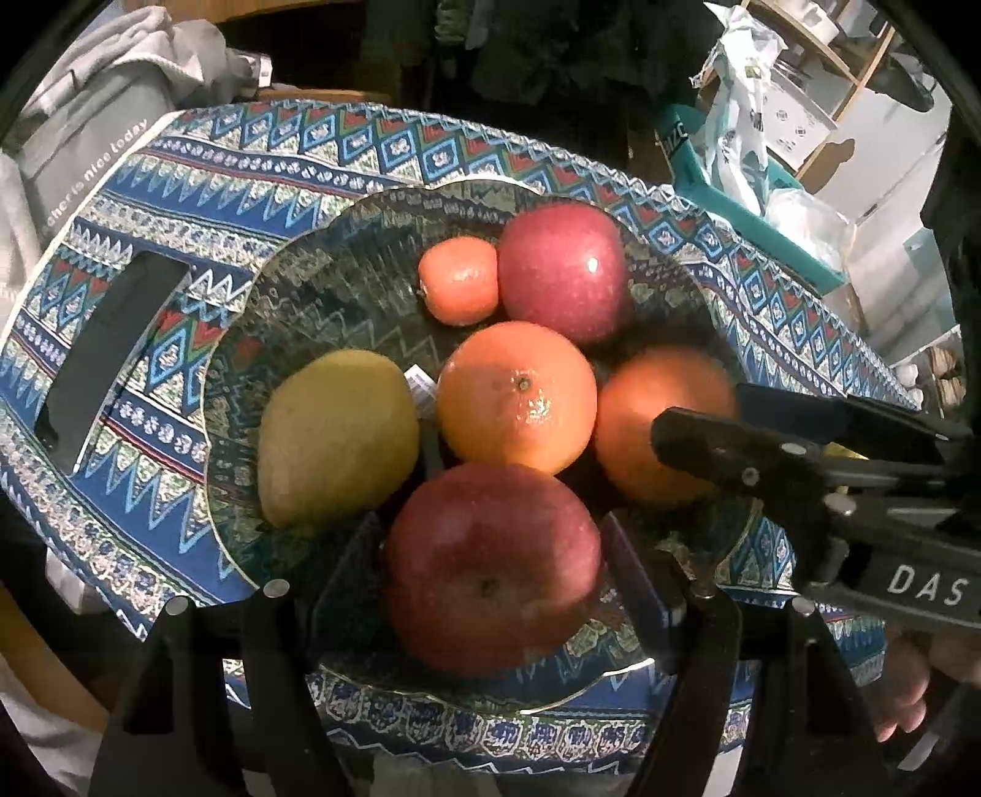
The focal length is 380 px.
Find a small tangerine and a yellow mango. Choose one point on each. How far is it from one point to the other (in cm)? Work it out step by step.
Small tangerine: pixel (458, 280), depth ≈ 16.7 cm
Yellow mango: pixel (337, 436), depth ≈ 11.2 cm
Gap in the image plane ≈ 7.7 cm
Depth gap = 16.7 - 11.2 = 5.5 cm
Straight-line distance = sqrt(gap in the image plane^2 + depth gap^2) = sqrt(7.7^2 + 5.5^2) = 9.5 cm
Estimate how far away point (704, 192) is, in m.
0.344
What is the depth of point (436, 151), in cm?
22.9
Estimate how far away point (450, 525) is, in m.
0.096
